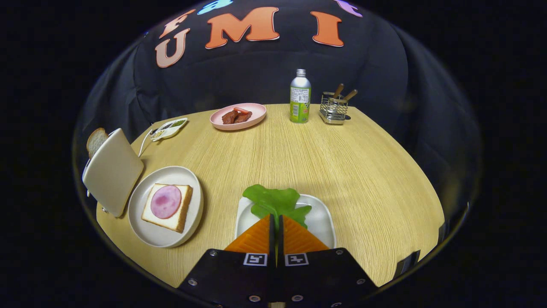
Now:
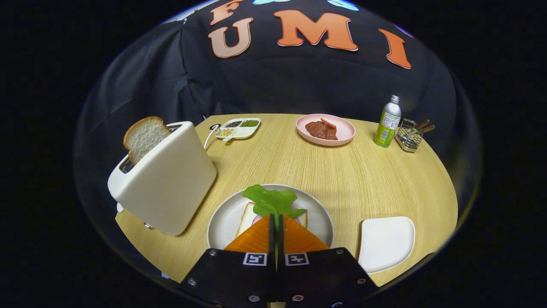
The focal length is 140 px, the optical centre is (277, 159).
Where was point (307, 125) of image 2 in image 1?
[223, 116]
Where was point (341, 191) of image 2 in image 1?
[231, 168]
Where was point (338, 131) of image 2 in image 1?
[252, 115]
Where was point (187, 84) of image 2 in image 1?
[136, 96]
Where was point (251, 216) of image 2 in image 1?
[151, 191]
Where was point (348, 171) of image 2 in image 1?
[246, 150]
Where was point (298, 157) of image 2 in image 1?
[205, 144]
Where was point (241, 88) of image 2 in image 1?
[178, 92]
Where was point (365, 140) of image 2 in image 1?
[279, 119]
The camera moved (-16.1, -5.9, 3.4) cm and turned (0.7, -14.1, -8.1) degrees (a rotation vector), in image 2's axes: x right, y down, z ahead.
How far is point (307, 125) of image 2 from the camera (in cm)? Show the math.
Same point in image 1: (223, 116)
Lens distortion: too large to triangulate
Depth by eye ≈ 48.1 cm
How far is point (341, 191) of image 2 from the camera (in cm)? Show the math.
Same point in image 1: (231, 168)
Lens distortion: too large to triangulate
Depth by eye ≈ 26.4 cm
